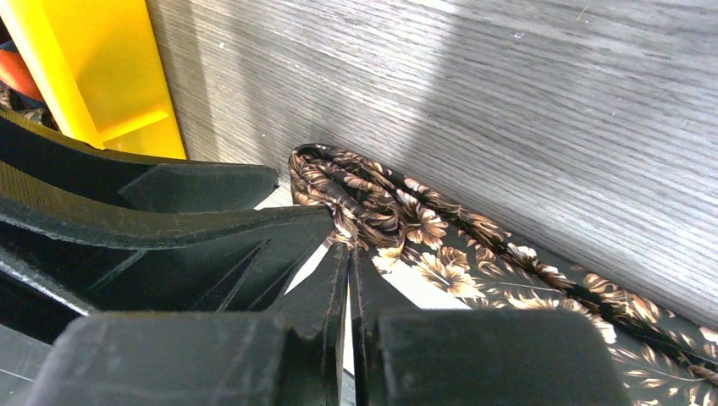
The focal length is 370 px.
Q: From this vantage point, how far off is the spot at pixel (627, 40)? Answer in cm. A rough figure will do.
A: 8 cm
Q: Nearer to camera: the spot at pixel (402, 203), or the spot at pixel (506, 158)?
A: The spot at pixel (506, 158)
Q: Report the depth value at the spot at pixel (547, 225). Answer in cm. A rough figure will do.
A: 12 cm
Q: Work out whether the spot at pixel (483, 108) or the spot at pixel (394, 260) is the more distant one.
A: The spot at pixel (394, 260)
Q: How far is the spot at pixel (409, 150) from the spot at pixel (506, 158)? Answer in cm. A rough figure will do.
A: 4 cm
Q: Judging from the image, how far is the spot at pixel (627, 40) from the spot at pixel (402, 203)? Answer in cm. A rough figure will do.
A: 8 cm
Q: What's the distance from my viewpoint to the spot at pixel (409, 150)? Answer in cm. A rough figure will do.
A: 14 cm
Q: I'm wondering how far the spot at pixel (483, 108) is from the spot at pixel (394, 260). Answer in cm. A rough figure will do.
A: 7 cm
